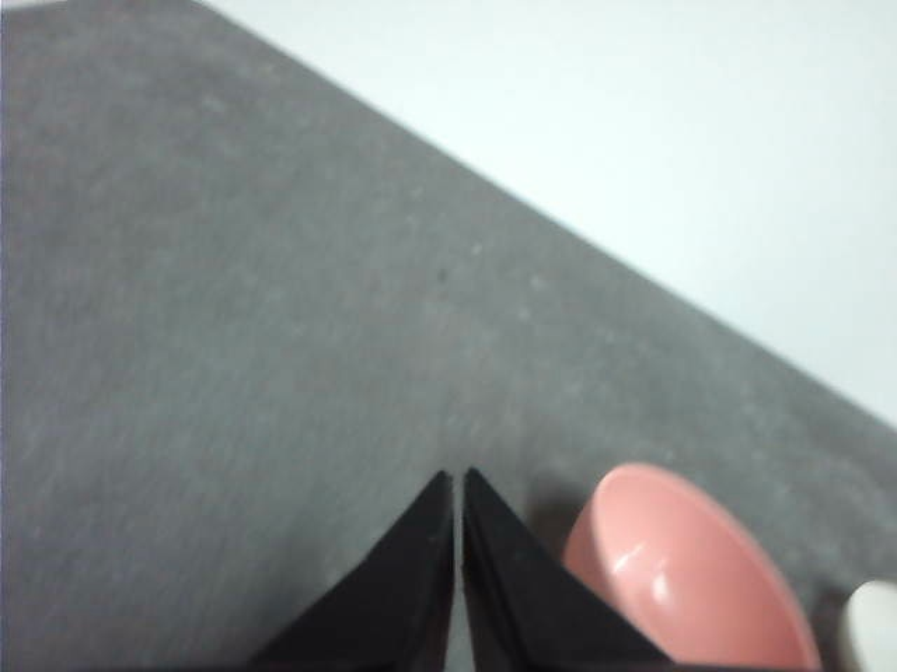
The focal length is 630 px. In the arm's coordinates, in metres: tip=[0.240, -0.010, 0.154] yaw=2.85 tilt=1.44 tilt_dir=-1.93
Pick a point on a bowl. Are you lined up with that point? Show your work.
Bowl: at (688, 577)
Where the gripper would land if it went straight down: below the image
Error right in the image ~ 0.191 m
Error up in the image ~ 0.133 m
Image right, in the arm's axes = (cos(yaw), sin(yaw)) = (cos(2.85), sin(2.85)) = (-0.958, 0.287)
Image up, in the arm's axes = (-sin(yaw), cos(yaw)) = (-0.287, -0.958)
Move = error right * image right + error up * image up = 0.191 * (-0.958, 0.287) + 0.133 * (-0.287, -0.958) = (-0.221, -0.073) m
Goal = tip + move = (0.240, -0.010) + (-0.221, -0.073) = (0.019, -0.083) m
Length of the move = sqrt((-0.221)**2 + (-0.073)**2) = 0.233 m
Lined up (within 0.02 m)? 0.233 >= 0.02, so no
